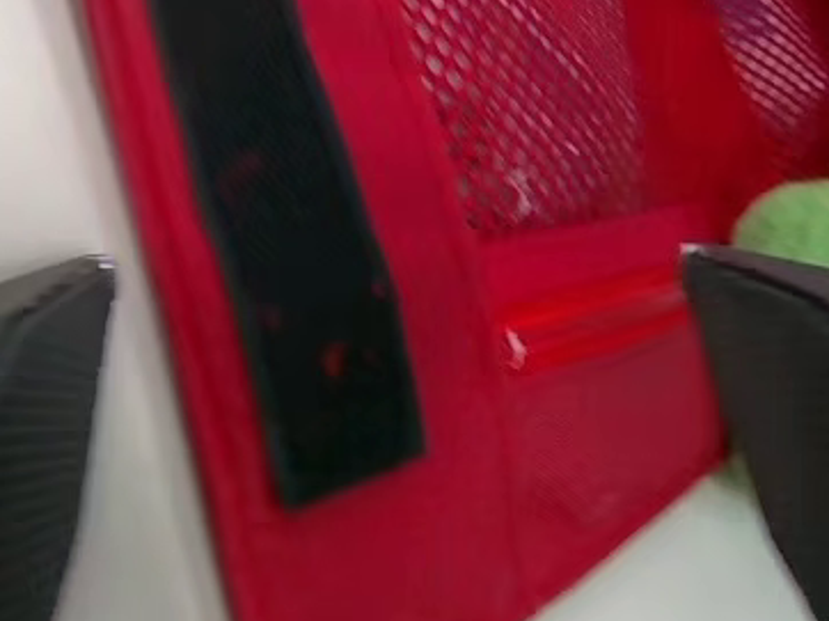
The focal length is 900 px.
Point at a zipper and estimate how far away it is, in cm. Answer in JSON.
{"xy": [548, 331], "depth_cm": 13.5}
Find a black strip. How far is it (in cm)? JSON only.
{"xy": [308, 283], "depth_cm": 11.0}
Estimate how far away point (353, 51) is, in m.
0.123
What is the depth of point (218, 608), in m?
0.096
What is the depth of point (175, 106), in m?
0.103
